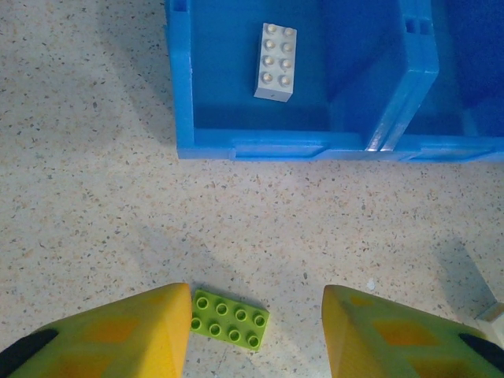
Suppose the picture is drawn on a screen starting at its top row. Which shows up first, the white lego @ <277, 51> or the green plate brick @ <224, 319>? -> the white lego
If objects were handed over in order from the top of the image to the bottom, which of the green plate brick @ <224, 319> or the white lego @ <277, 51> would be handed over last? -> the green plate brick
